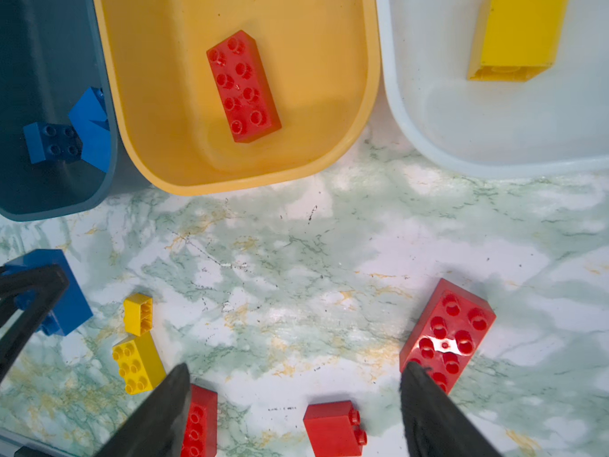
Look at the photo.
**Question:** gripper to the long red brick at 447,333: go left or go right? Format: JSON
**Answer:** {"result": "right"}

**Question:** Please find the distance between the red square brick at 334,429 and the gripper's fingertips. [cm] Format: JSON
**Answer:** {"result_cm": 17.2}

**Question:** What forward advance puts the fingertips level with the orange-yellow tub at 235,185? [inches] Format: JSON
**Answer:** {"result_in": 3.8}

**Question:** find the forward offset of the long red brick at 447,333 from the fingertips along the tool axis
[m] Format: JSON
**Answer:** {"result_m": 0.071}

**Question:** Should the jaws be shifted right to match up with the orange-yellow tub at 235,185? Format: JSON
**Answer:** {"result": false}

